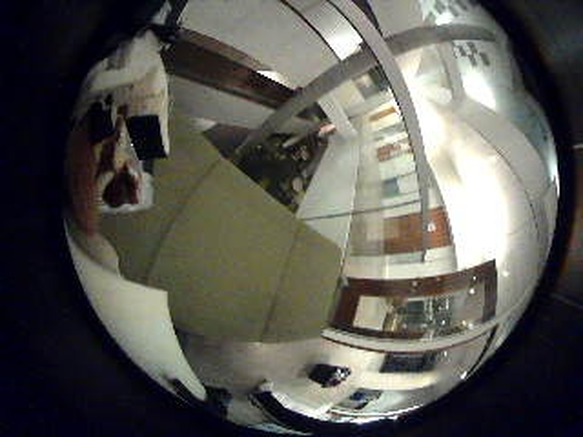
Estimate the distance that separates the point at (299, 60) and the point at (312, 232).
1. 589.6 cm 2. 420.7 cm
2

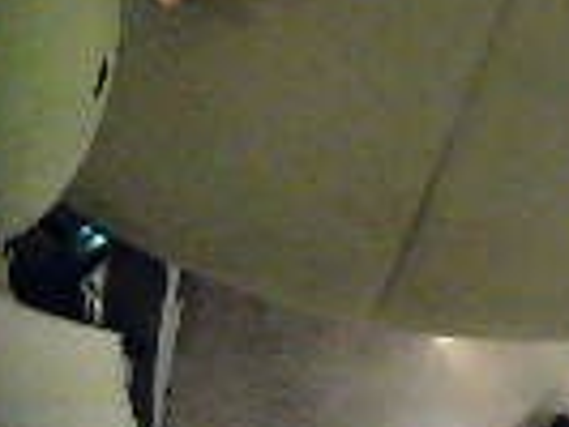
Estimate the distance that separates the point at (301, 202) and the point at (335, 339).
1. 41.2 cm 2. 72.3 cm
2

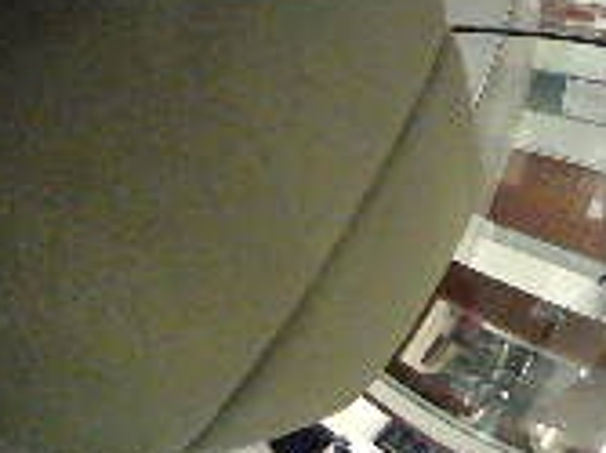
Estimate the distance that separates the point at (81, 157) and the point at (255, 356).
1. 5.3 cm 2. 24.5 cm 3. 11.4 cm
2

